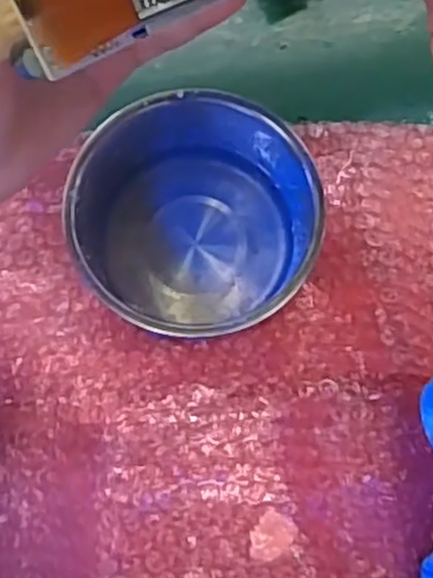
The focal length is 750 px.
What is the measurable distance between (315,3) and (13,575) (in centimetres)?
39.7

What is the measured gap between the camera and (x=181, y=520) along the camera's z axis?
385 millimetres

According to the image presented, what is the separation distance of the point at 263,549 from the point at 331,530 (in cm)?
3.8

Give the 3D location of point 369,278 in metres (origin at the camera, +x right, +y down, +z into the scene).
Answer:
(0.078, -0.006, 0.388)

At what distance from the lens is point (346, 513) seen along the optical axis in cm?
36.9

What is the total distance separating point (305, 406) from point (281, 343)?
35mm

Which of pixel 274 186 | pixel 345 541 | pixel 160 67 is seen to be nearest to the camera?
pixel 345 541

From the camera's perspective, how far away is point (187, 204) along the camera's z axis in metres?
0.414

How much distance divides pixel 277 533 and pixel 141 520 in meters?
0.068

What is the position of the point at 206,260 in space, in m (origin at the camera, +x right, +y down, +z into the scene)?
(-0.006, -0.016, 0.410)

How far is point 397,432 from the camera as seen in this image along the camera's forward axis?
0.364m

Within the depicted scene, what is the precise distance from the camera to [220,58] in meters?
0.469

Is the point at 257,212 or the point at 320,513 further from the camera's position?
the point at 257,212

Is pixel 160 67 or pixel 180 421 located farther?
pixel 160 67

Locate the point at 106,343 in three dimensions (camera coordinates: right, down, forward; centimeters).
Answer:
(-5.8, 2.8, 39.8)

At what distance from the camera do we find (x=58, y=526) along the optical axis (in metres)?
0.385

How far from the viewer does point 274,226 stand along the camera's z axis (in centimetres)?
41.1

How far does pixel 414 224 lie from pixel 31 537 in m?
0.256

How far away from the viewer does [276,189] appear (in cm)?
40.8

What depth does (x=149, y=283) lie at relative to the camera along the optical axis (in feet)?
1.355

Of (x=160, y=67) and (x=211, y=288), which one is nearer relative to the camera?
(x=211, y=288)

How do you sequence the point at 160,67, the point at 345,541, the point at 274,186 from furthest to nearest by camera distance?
the point at 160,67 → the point at 274,186 → the point at 345,541

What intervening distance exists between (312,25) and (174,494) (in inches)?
11.57
